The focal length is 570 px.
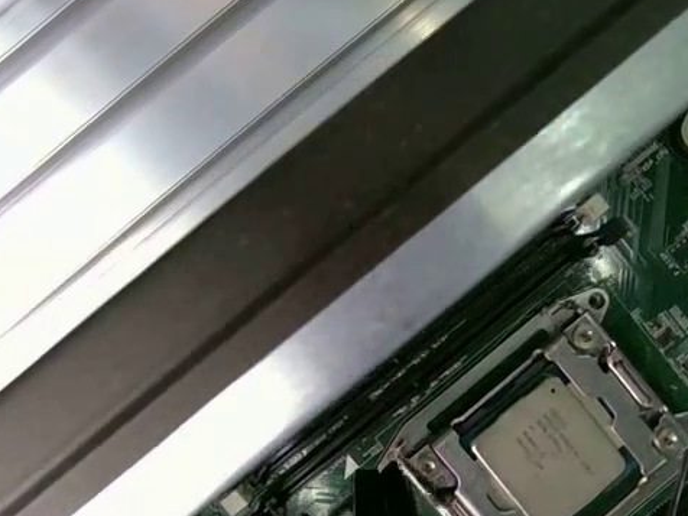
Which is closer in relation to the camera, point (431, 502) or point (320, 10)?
point (431, 502)

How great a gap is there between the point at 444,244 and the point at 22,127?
0.213 metres

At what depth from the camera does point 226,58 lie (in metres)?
0.213

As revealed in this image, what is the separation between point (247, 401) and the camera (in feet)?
0.155

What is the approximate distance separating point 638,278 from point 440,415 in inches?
3.32

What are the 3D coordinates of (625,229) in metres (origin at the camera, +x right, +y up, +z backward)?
(0.089, 0.009, -0.180)

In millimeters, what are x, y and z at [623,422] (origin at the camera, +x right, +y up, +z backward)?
(95, -56, -188)

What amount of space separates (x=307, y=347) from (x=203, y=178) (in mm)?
175

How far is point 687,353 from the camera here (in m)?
0.197

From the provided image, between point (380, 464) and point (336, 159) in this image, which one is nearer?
point (336, 159)

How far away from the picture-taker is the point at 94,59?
21.4 centimetres

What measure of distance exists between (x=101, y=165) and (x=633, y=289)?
196 millimetres

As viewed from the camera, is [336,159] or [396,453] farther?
[396,453]

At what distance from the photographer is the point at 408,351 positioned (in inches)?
7.62

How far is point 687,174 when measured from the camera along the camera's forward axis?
20.0cm

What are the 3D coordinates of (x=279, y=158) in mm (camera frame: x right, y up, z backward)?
(-5, 8, -47)

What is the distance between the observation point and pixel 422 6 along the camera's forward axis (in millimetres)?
212

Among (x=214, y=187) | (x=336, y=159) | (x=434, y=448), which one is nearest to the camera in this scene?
(x=336, y=159)

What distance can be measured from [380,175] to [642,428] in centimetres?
18.3

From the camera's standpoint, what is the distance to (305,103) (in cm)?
21.1

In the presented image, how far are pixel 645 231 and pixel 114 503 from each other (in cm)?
19.9

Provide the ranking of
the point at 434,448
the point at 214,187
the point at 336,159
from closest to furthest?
1. the point at 336,159
2. the point at 434,448
3. the point at 214,187

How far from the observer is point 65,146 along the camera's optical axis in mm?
213
